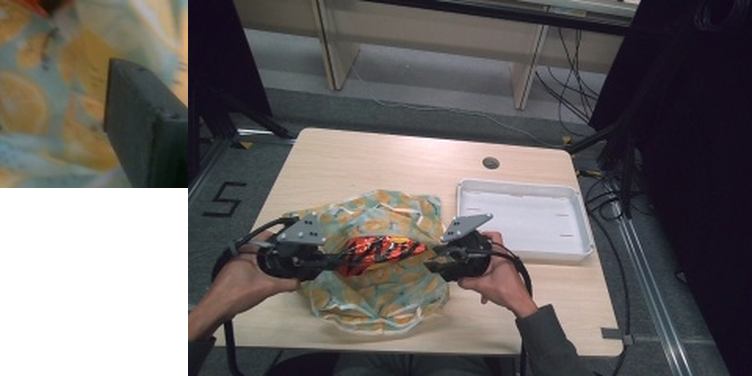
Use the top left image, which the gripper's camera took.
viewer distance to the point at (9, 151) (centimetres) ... 18.8
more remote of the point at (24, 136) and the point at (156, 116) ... point at (24, 136)
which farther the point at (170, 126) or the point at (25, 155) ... point at (25, 155)
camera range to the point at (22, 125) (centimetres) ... 18.9
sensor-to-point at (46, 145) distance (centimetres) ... 18.9
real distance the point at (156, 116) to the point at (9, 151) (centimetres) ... 12.6
